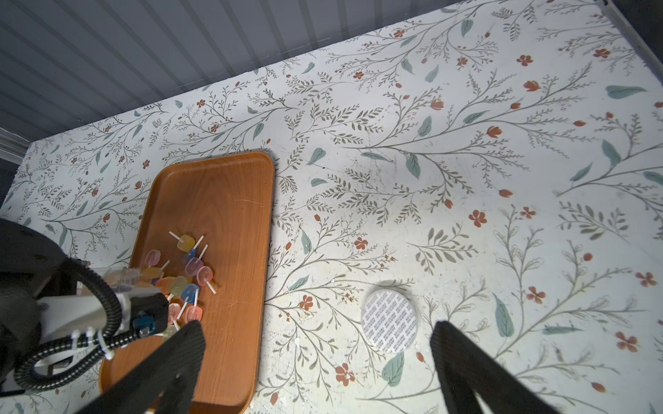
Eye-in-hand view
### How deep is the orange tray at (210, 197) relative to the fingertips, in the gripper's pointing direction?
Counting only the direction the gripper points, the orange tray at (210, 197) is ahead of the jaw tips by 10.0in.

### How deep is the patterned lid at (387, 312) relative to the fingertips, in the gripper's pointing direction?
Counting only the direction the gripper points, the patterned lid at (387, 312) is ahead of the jaw tips by 3.9in.

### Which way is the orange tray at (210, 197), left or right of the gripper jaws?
To bring the tool in line with the orange tray at (210, 197), nudge it left.

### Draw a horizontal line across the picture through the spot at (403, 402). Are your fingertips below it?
No.

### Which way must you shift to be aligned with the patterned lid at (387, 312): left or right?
The lateral correction needed for the patterned lid at (387, 312) is to the right.

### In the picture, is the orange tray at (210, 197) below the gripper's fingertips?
No.

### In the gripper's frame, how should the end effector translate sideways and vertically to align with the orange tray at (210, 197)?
Aligning the claw with the orange tray at (210, 197) in the gripper's own frame takes 6.7in left and 2.4in down.

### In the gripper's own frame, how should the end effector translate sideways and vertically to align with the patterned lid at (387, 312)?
To line the gripper up with the patterned lid at (387, 312) in its own frame, it should move 2.6in right and 4.2in down.

